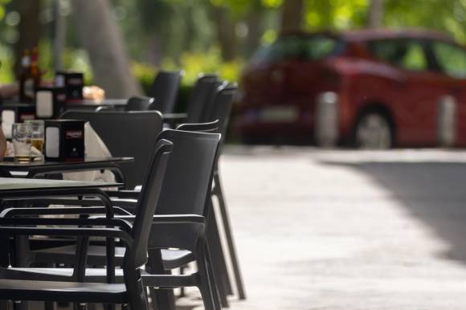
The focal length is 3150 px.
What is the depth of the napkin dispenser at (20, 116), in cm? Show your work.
Edges: (9, 101), (9, 138)
Actual size ≈ 20.3 cm
Size in pixels = 138 - 101 = 37 px
Depth = focal length * actual size / size in pixels = 3150 * 20.3 / 37 = 1728.2 cm
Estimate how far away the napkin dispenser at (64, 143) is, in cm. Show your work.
Edges: (43, 141), (84, 141)
Actual size ≈ 16.5 cm
Size in pixels = 84 - 43 = 41 px
Depth = focal length * actual size / size in pixels = 3150 * 16.5 / 41 = 1267.7 cm
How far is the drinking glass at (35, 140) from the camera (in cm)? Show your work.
Edges: (35, 119), (35, 156)
Actual size ≈ 15.7 cm
Size in pixels = 156 - 119 = 37 px
Depth = focal length * actual size / size in pixels = 3150 * 15.7 / 37 = 1336.6 cm
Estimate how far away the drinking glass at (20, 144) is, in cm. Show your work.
Edges: (20, 122), (22, 161)
Actual size ≈ 16.3 cm
Size in pixels = sqrt((22 - 20)^2 + (161 - 122)^2) = 39 px
Depth = focal length * actual size / size in pixels = 3150 * 16.3 / 39 = 1316.5 cm
